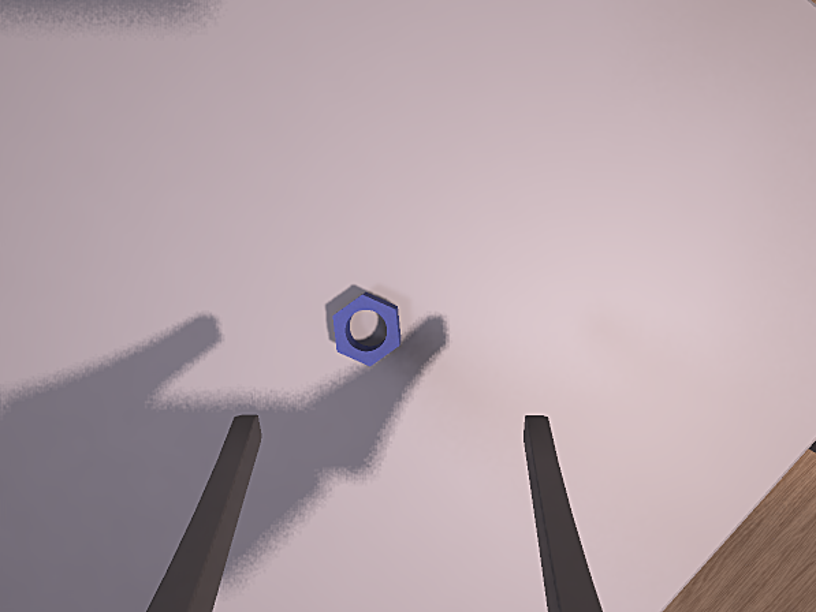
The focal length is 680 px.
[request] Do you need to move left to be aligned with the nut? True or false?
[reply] true
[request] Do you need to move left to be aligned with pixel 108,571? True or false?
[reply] true
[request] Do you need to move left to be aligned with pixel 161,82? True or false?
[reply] true
